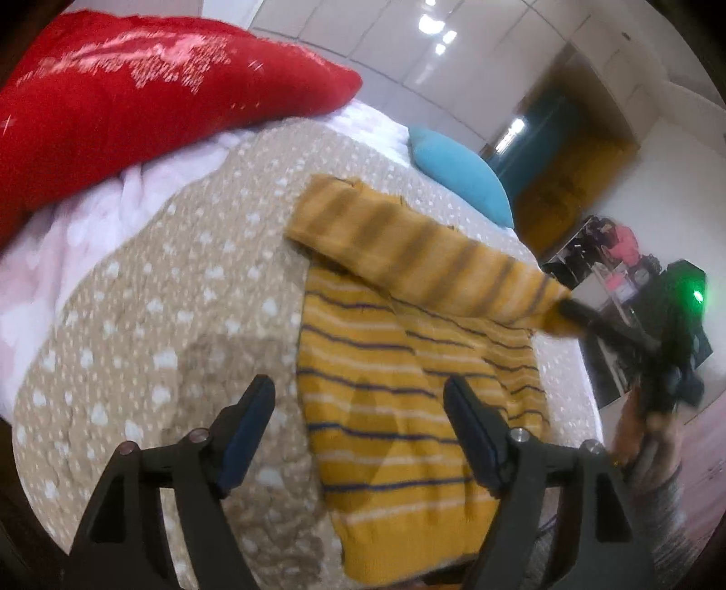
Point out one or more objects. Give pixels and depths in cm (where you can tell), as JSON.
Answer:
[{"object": "small mustard sweater", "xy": [386, 409], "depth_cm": 19.9}, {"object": "sleeve", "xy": [409, 245], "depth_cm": 25.9}, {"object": "white sheet", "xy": [68, 263]}, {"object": "red pillow", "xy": [136, 100]}, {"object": "blue pillow", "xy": [463, 177], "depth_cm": 75.7}, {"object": "beige dotted blanket", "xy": [182, 318], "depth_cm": 17.3}]

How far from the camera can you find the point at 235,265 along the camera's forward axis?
9.00 inches

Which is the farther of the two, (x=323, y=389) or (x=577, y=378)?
(x=577, y=378)

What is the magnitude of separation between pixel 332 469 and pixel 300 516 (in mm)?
39

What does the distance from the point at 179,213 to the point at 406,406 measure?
0.27 m

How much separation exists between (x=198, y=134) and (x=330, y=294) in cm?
30.1

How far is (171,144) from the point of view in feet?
0.83

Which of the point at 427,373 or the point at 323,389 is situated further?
the point at 427,373

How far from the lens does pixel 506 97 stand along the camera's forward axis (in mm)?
1493

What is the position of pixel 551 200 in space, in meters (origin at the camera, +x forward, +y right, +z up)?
(2.283, 2.032, 1.097)

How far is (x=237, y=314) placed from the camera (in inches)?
7.95

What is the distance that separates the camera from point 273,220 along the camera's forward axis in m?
0.29

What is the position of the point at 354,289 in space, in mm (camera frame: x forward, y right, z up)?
(270, -4, 15)

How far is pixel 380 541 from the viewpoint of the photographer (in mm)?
135

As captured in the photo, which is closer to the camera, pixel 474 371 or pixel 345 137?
pixel 474 371

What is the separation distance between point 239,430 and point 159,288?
0.16 metres

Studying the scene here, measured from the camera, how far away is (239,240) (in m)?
0.25

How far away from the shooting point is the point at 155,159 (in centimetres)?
25.0
